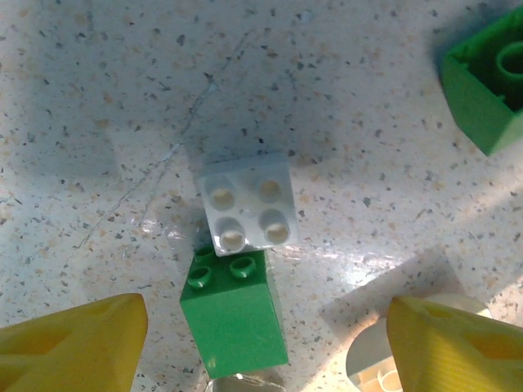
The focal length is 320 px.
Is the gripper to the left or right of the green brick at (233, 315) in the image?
Right.
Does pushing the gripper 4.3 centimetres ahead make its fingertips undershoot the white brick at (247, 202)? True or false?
False.
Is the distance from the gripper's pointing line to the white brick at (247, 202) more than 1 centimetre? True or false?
True.
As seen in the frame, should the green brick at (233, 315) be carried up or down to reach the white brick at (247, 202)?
Up.
